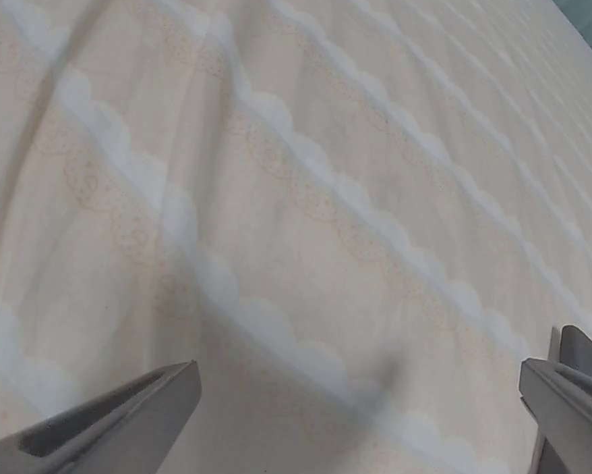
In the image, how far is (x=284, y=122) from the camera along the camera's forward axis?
167 millimetres

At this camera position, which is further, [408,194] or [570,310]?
[570,310]

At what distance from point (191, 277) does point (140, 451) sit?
0.212 feet

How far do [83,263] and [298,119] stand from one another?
0.12 meters

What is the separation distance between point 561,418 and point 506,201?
0.20 meters

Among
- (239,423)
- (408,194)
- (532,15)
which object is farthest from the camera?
(532,15)

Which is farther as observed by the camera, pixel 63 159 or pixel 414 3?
pixel 414 3

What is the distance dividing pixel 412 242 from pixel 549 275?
0.14m

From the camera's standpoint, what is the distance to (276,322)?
0.448 feet

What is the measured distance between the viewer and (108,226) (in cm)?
12.1

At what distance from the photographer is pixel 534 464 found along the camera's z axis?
0.16 meters

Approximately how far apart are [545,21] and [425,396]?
0.81 m

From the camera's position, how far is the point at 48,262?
108 mm

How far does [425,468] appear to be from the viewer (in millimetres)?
137

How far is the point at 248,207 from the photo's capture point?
0.481ft

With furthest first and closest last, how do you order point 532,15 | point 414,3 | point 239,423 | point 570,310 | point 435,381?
point 532,15 → point 414,3 → point 570,310 → point 435,381 → point 239,423

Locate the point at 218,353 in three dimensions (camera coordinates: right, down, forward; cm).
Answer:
(-2.8, 4.2, 12.5)

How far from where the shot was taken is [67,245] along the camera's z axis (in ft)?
0.37

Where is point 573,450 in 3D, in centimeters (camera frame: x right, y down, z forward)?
(6.2, 5.3, 6.0)

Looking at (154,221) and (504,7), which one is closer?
(154,221)

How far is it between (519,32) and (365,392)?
0.54 metres

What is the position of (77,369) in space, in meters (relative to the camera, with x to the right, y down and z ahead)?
(-0.070, 0.043, 0.102)

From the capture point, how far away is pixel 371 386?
142mm
